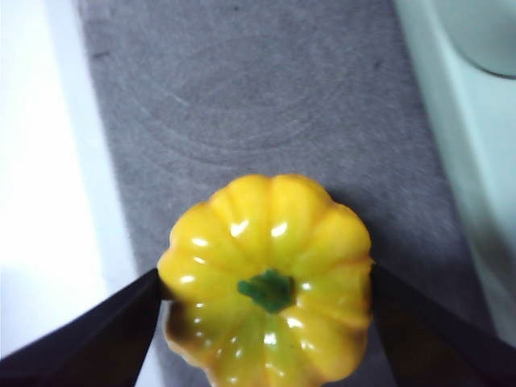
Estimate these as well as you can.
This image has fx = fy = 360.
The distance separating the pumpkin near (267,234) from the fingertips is 23 mm.
